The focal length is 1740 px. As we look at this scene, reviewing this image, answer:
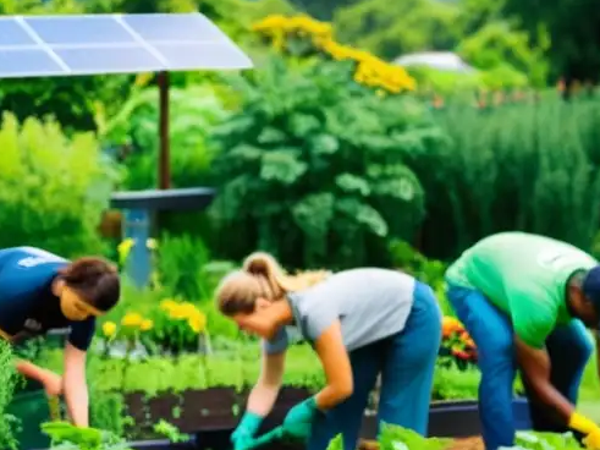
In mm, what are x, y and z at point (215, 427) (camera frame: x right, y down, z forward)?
(-389, 934, 8022)

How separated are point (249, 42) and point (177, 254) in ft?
40.0

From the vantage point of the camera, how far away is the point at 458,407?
29.2ft

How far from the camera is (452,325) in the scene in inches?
379

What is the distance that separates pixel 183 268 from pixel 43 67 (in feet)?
5.31

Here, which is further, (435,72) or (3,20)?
(435,72)

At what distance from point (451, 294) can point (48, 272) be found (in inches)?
73.0

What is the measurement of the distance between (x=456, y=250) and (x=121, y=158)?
417cm

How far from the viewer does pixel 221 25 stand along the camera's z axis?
2411 centimetres

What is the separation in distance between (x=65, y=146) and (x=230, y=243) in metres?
1.41

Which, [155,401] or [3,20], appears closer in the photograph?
[155,401]

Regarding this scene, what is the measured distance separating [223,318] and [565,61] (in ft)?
35.7

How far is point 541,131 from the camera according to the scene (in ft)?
44.0

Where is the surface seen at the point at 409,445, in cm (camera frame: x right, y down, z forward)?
(36, 73, 575)

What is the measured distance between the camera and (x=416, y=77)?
25926 millimetres

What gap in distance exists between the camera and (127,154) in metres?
16.4

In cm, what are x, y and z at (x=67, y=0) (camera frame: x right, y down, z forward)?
(-298, -288, 2228)

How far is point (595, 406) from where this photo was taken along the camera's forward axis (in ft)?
31.8

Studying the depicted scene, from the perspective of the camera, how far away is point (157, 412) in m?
8.66

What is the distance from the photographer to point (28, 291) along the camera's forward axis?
20.3ft

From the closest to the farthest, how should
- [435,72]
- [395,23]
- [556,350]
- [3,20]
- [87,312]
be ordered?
1. [87,312]
2. [556,350]
3. [3,20]
4. [435,72]
5. [395,23]

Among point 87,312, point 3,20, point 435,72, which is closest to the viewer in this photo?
point 87,312

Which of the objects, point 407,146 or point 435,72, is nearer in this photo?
point 407,146
